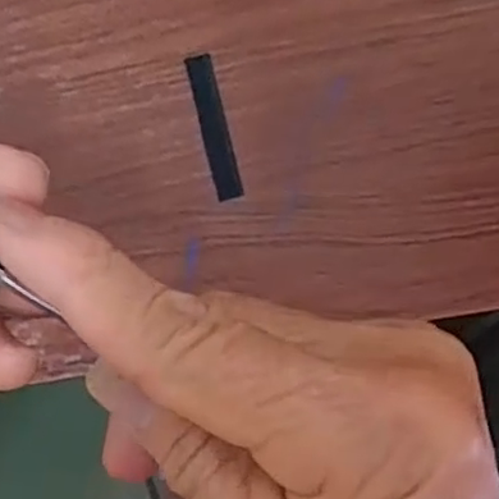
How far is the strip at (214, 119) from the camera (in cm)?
28.4
